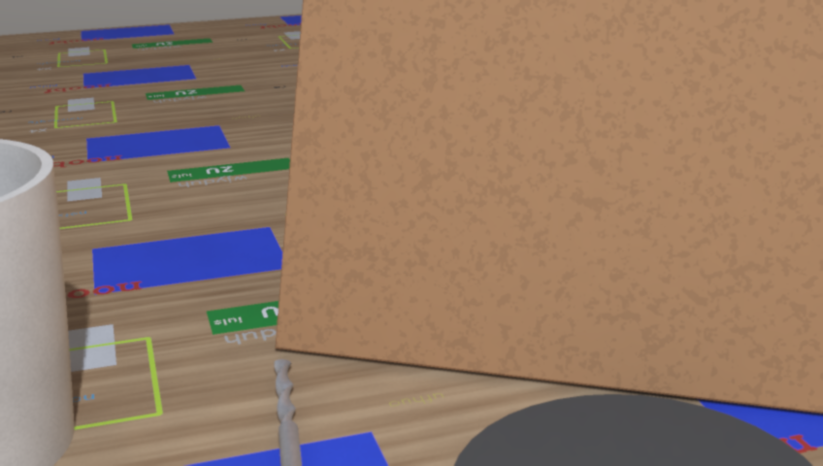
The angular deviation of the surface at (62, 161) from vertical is 90 deg.
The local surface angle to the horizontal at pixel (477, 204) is 68 deg.
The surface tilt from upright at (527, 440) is 90 deg.
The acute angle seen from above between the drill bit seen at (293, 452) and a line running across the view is 81 deg.
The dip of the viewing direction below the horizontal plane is 22 deg.
